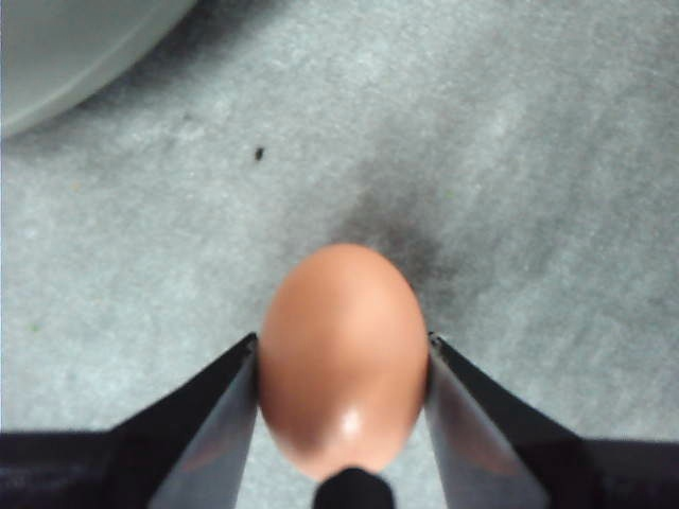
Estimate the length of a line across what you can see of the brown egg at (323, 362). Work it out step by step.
Real span ≈ 3.9 cm
Edge pixels: (259, 362), (427, 362)
Span in the image = 427 − 259 = 168 px
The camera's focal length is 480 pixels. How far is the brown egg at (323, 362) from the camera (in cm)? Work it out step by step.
Depth = focal length × real span / span in the image = 480 × 3.9 / 168 = 11.1 cm
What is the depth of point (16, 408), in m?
0.156
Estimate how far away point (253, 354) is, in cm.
11.4
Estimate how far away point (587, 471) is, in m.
0.060
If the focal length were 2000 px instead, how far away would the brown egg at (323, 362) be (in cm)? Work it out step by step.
Depth = focal length × real span / span in the image = 2000 × 3.9 / 168 = 46.4 cm
